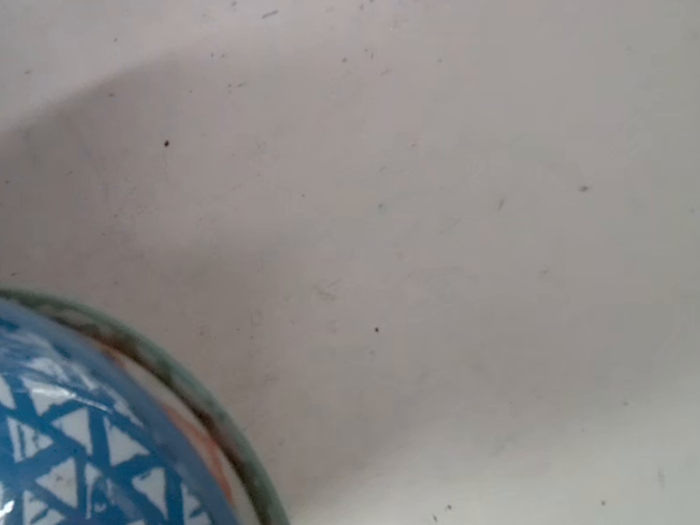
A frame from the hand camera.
Question: How far is the spot at [674, 264] to the spot at [462, 229], in cm? A rough figure will do. Use a full sentence.
Answer: The spot at [674, 264] and the spot at [462, 229] sit about 6 centimeters from each other.

Question: Where along the depth axis is the spot at [385, 57], counting from the camera, in cm? A rough figure will do. Use a full sentence.
Answer: From where the picture was taken, the spot at [385, 57] is about 17 centimeters away.

Question: What distance is the spot at [610, 254] from the camera at, in cm? A rough figure will do. Use a full sentence.
Answer: The distance between the lens and the spot at [610, 254] is 17 centimeters.

Question: How far does the camera sit from the spot at [379, 315], in cm? A rough figure will do. Use a full sentence.
Answer: From the viewpoint of this photo, the spot at [379, 315] is 16 centimeters away.

Question: The spot at [379, 315] to the spot at [578, 505], how far, in cm? A rough figure will do. Use a full sentence.
Answer: In the real scene, the spot at [379, 315] and the spot at [578, 505] are separated by 7 centimeters, point to point.

Question: Estimate depth: the spot at [578, 505]. Report lengths in cm. A rough figure will do. Use a full sentence.
Answer: From where the picture was taken, the spot at [578, 505] is about 16 centimeters away.

